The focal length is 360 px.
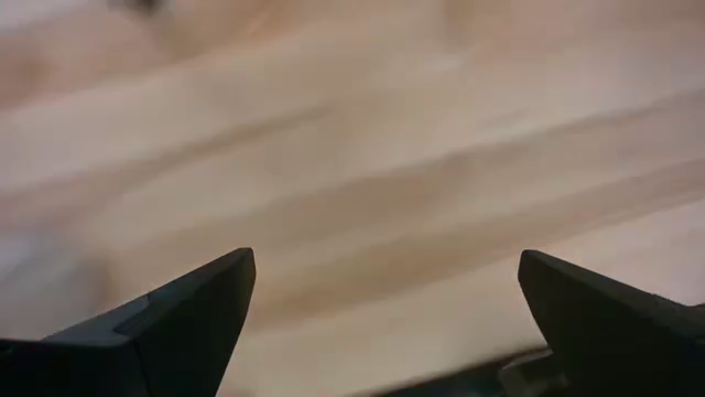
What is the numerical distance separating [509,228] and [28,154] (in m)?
0.294

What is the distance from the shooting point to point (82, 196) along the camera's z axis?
0.695 feet

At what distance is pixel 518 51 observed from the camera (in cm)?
21.0

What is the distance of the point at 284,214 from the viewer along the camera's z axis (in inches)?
8.59

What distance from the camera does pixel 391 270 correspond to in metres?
0.226

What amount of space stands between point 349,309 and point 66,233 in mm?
179

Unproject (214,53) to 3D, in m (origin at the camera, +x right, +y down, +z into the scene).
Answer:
(-0.081, -0.086, 0.204)

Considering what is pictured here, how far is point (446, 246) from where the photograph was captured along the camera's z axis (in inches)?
8.86

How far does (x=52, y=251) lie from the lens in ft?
0.700

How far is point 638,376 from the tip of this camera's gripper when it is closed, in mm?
62

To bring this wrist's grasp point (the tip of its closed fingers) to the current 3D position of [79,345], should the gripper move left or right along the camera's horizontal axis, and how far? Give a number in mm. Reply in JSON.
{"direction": "left", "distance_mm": 47}

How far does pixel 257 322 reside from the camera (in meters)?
0.227

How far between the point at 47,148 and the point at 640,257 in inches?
14.75

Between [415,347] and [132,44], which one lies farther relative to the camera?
[415,347]

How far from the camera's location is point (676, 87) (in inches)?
8.53

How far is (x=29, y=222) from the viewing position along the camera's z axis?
21.3 centimetres

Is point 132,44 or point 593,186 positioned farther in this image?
point 593,186

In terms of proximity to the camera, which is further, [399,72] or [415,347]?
[415,347]

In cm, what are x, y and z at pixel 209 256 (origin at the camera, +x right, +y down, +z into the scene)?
(-9.0, 3.3, 22.0)

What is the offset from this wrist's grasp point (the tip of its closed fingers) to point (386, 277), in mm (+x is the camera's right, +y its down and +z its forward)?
(9, 28, 117)

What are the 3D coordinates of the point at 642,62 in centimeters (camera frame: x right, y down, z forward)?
(17.4, -8.5, 21.4)

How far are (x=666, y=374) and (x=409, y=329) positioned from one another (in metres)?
0.178

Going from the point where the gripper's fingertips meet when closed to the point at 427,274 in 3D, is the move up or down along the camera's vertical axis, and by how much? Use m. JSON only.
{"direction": "down", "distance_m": 0.027}

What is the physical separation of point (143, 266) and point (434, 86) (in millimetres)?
208
